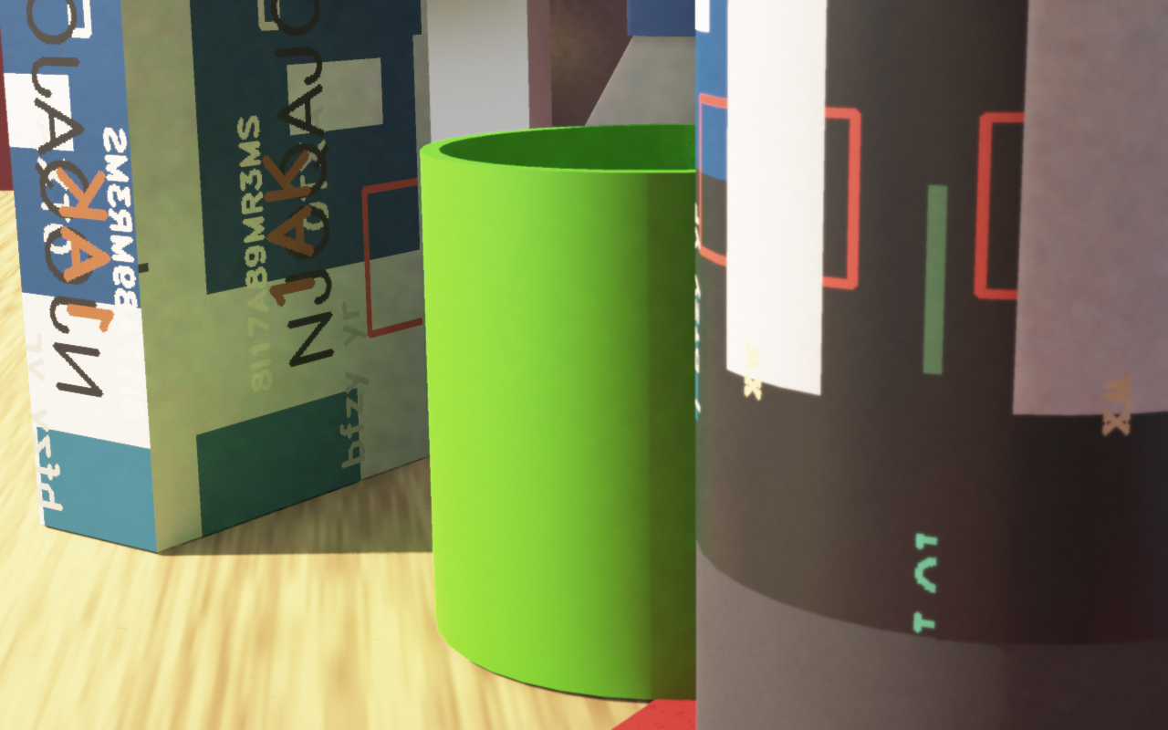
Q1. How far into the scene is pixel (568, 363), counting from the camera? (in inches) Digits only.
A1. 10.9

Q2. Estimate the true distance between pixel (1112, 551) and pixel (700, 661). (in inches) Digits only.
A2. 2.4

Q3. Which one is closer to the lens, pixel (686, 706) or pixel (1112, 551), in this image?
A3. pixel (1112, 551)

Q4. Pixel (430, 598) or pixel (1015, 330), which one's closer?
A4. pixel (1015, 330)

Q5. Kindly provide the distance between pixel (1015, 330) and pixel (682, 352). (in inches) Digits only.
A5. 3.5

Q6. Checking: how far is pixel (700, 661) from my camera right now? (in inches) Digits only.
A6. 9.2

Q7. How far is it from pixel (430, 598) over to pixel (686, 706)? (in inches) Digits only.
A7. 2.7

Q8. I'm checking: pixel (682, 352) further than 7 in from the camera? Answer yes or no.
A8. Yes.

